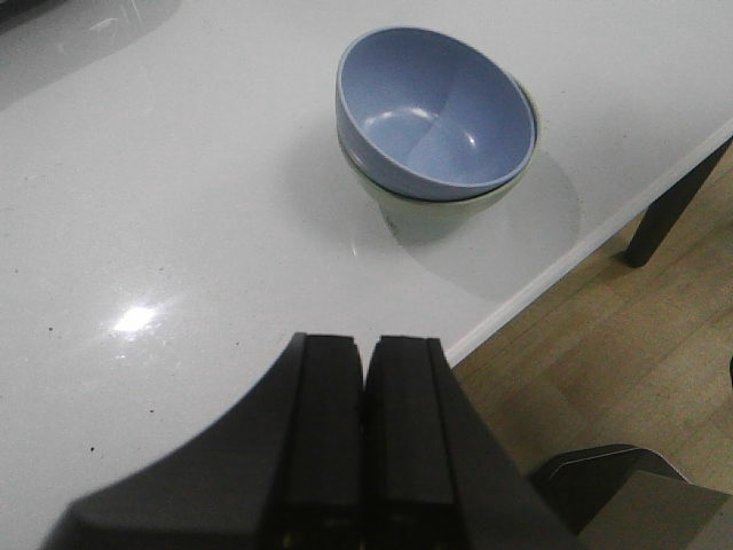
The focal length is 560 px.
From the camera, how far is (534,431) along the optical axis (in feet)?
3.493

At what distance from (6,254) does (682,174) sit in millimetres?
487

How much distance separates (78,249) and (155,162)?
0.280ft

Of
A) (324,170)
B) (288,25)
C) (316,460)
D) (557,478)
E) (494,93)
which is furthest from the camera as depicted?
(557,478)

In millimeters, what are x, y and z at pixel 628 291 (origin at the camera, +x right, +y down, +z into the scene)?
(552, 89, 1197)

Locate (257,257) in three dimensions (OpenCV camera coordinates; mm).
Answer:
(-77, 5, 391)

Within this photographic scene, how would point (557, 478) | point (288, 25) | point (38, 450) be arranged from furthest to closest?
1. point (557, 478)
2. point (288, 25)
3. point (38, 450)

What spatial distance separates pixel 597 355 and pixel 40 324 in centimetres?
103.2

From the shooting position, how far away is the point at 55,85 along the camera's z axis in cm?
47.7

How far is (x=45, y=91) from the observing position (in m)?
0.474

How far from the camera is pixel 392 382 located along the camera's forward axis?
0.097 meters

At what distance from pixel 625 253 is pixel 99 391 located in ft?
3.761

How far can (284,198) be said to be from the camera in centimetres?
41.4

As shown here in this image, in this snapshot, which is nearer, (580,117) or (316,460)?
(316,460)

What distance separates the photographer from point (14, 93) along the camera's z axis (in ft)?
1.555

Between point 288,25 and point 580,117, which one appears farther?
point 288,25

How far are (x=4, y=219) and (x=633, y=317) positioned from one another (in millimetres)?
1125

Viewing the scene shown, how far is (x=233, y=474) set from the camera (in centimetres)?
7.0

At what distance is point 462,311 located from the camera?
368mm

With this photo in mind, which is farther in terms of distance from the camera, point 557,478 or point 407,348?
point 557,478

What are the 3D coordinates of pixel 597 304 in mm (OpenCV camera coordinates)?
(483, 115, 1187)

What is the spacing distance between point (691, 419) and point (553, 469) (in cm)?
30.4

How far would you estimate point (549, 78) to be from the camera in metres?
0.466
